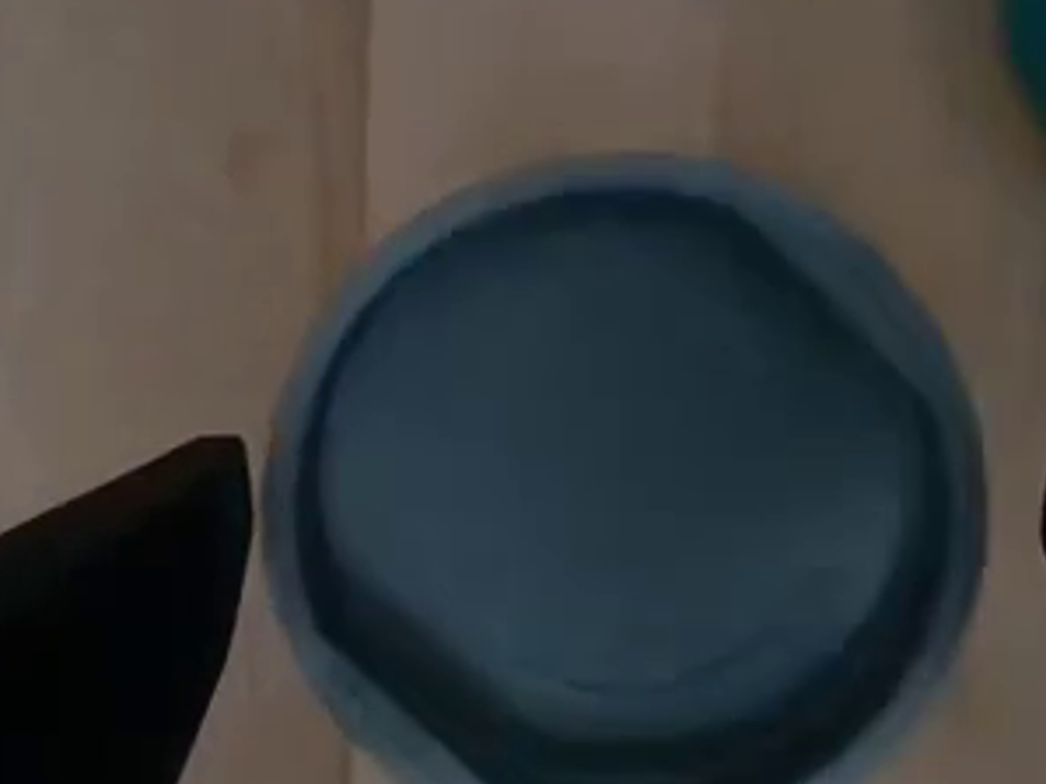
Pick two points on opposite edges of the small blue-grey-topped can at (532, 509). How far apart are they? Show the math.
Real size ≈ 6.7 cm
Edges: (267, 509), (981, 509)
Size in pixels = 981 − 267 = 714 px
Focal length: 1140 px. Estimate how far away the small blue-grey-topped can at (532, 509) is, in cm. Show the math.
Distance = focal length × real size ÷ size in pixels = 1140 × 6.7 ÷ 714 = 10.7 cm
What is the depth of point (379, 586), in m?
0.111
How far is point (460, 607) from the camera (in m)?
0.112
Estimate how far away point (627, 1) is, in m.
0.152
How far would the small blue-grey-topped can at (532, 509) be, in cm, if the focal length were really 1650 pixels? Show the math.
Distance = focal length × real size ÷ size in pixels = 1650 × 6.7 ÷ 714 = 15.5 cm
